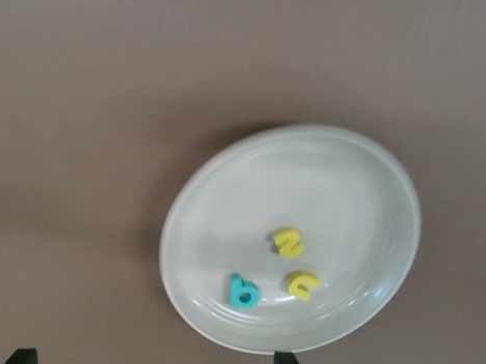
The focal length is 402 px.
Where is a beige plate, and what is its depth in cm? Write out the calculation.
Position in the image: (338, 202)
Opposite edges: (162, 282), (416, 197)
Size in pixels = √((416 − 162)² + (282 − 197)²) = 268 px
True size ≈ 19.9 cm
Distance from the camera = focal length × true size / size in pixels = 402 × 19.9 / 268 = 29.8 cm
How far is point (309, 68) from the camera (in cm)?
27.3
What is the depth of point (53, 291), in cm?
34.1
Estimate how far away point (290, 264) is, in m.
0.333
